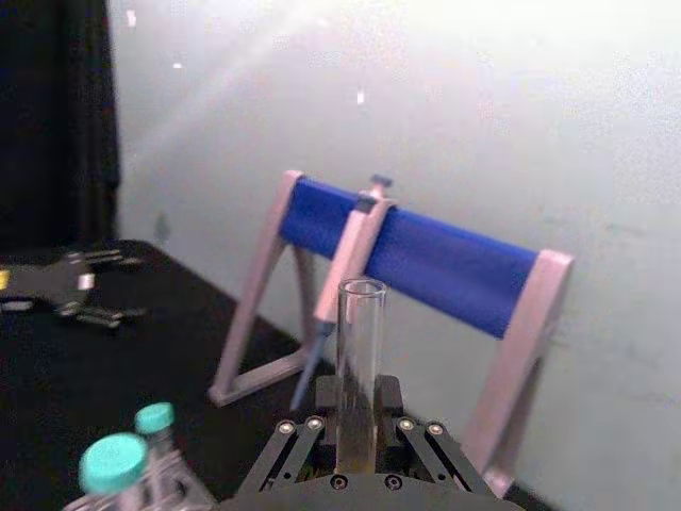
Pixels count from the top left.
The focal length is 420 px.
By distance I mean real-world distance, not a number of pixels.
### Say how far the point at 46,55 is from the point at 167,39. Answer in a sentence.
A string stretched from the point at 46,55 to the point at 167,39 would measure 0.293 meters.

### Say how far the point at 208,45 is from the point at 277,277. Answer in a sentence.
A string stretched from the point at 208,45 to the point at 277,277 would measure 0.402 meters.

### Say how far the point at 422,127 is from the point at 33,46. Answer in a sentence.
A string stretched from the point at 422,127 to the point at 33,46 would measure 0.835 meters.

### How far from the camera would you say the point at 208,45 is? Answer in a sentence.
From the viewpoint of this photo, the point at 208,45 is 0.689 meters away.

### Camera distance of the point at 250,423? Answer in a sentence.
Along the camera's viewing axis, the point at 250,423 is 0.472 meters out.

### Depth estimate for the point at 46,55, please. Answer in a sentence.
The estimated depth of the point at 46,55 from the camera is 0.846 meters.

